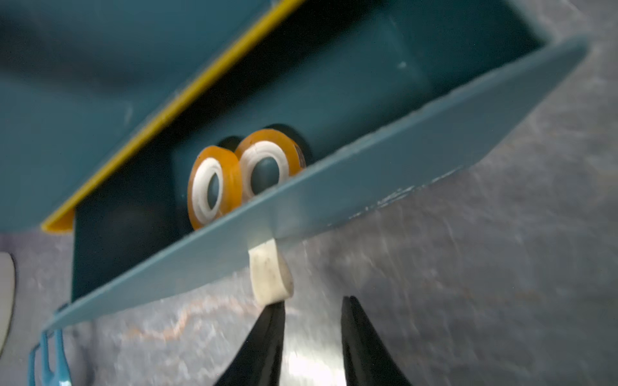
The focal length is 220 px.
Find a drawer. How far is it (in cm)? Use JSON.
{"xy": [397, 86], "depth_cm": 10.4}
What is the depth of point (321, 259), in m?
0.12
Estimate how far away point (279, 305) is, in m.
0.09
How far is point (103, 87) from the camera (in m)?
0.05
